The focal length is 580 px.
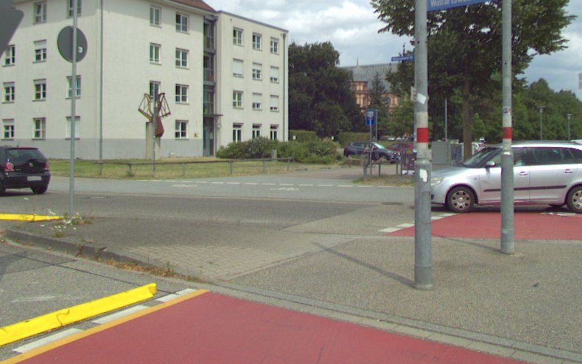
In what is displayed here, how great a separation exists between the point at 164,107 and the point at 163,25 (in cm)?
590

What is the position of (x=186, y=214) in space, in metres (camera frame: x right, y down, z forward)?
(-2.20, 0.64, 12.34)

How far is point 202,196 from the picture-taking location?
16910 mm

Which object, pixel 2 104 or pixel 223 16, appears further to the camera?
pixel 223 16

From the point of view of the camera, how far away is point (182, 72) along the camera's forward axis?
44.5 m

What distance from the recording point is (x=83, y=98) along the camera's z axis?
1508 inches

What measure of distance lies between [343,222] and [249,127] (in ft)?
137

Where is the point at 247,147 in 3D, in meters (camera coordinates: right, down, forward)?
(-3.20, -2.52, 42.66)

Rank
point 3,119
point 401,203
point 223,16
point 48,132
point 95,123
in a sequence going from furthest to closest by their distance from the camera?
point 223,16 > point 3,119 > point 48,132 > point 95,123 > point 401,203

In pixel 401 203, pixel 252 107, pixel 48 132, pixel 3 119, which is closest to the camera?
pixel 401 203

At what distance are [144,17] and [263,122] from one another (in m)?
16.4

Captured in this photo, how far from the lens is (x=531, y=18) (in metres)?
20.5

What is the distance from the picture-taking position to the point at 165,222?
35.4 feet

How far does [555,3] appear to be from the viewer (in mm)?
19237

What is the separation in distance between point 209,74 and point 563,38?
32262 millimetres

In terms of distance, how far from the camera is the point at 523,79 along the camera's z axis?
20.4m

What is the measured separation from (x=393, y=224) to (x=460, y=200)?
258 centimetres

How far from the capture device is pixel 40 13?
40540 mm

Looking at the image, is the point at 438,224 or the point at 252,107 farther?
the point at 252,107

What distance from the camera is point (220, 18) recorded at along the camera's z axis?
48.2 meters

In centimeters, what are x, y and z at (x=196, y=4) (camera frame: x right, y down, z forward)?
(-751, -1367, 4521)

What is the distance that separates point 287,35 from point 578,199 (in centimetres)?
4777
